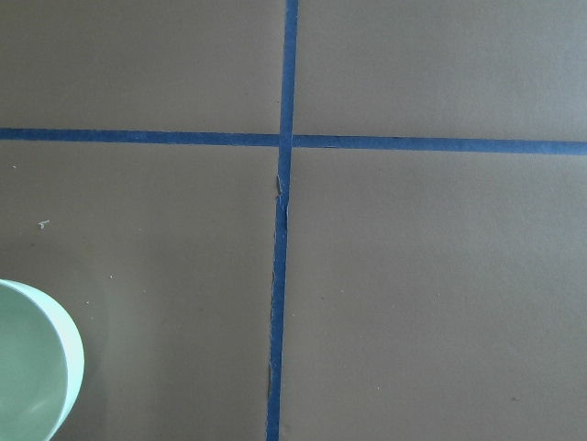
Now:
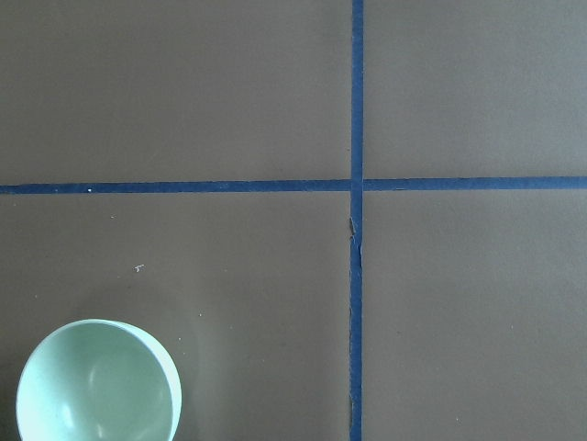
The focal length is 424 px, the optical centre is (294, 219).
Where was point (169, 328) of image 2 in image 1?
[76, 290]
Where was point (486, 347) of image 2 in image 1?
[411, 315]
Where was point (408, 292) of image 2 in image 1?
[334, 256]
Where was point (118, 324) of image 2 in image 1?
[8, 283]
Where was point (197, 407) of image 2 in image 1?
[106, 375]
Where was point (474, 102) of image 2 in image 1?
[413, 56]
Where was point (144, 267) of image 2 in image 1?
[49, 224]
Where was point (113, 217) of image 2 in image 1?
[15, 166]
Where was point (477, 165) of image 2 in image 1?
[412, 124]
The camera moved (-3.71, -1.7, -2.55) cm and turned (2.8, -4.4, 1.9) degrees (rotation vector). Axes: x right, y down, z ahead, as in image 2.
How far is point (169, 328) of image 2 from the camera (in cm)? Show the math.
In image 1: (76, 290)
Lens distortion: small
With the camera's turn undone = (76, 290) rotated by (-2.8, 4.4, -1.9) degrees = (117, 315)
Disparity in x = 117 - 169 = -52 px
Pixels from centre = 117 - 294 = -177 px
Depth = (focal length * move right - pixels from centre * move ahead) / disparity = (424 * (-3.71) - (-177) * (-2.55)) / (-52) = (-1573.04 - 451.35) / (-52) = -2024.39 / (-52) = 38.9 cm
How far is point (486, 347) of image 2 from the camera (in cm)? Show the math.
In image 1: (411, 315)
Lens distortion: small
With the camera's turn undone = (411, 315) rotated by (-2.8, 4.4, -1.9) degrees = (452, 335)
Disparity in x = 452 - 486 = -34 px
Pixels from centre = 452 - 294 = 158 px
Depth = (focal length * move right - pixels from centre * move ahead) / disparity = (424 * (-3.71) - 158 * (-2.55)) / (-34) = (-1573.04 - (-402.9)) / (-34) = -1170.14 / (-34) = 34.4 cm
